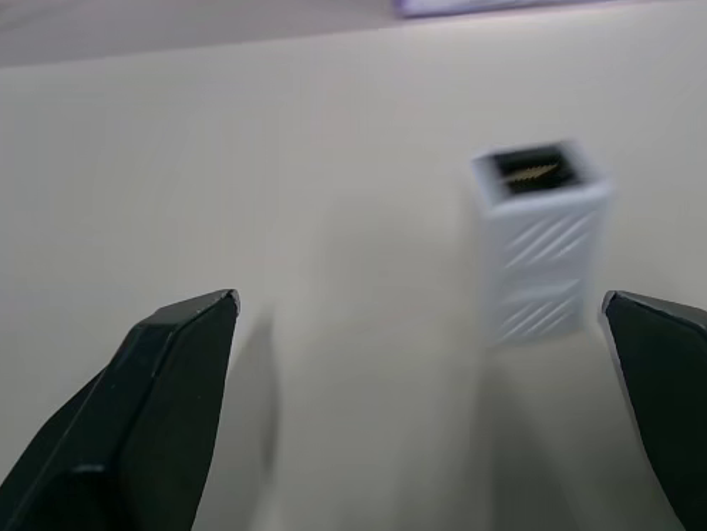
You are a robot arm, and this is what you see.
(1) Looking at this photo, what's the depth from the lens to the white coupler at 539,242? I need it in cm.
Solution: 9.8 centimetres
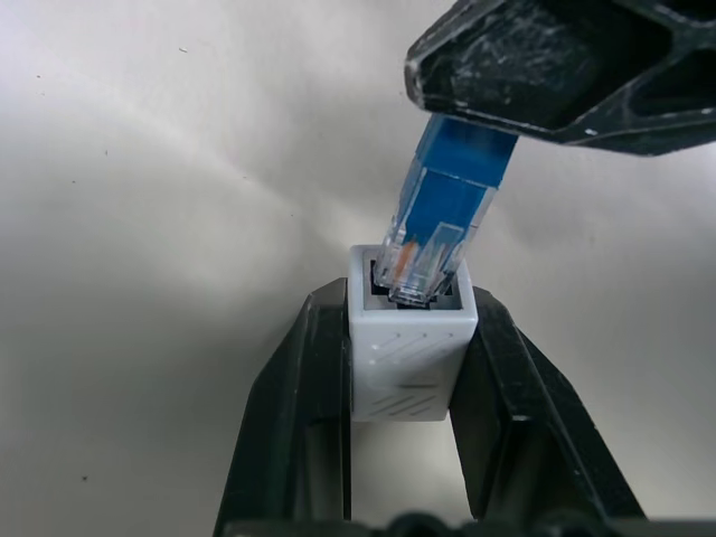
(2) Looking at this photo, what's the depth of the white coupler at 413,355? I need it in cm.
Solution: 7.4 centimetres
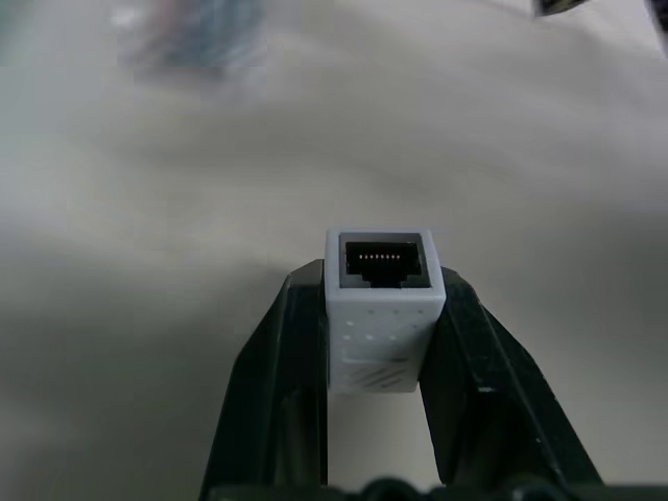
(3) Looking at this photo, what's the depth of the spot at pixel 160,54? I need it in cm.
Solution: 15.5 centimetres
